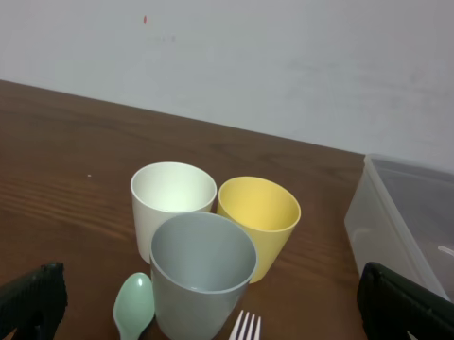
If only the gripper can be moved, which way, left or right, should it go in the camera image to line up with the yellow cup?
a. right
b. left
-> a. right
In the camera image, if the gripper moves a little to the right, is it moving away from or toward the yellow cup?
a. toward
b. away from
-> a. toward
